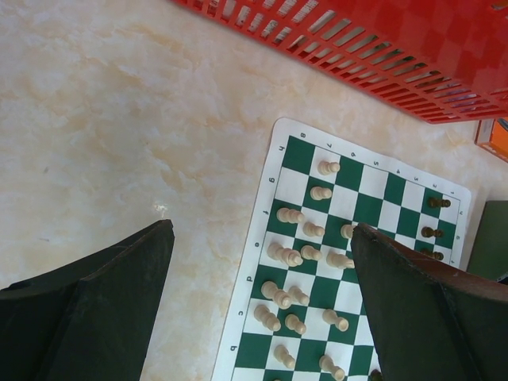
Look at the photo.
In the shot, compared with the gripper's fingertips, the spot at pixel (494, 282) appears lower.
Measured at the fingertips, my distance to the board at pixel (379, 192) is 29.8 cm.
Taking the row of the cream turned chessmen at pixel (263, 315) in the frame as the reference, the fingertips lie above it.
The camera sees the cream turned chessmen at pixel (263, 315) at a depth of 32.7 cm.
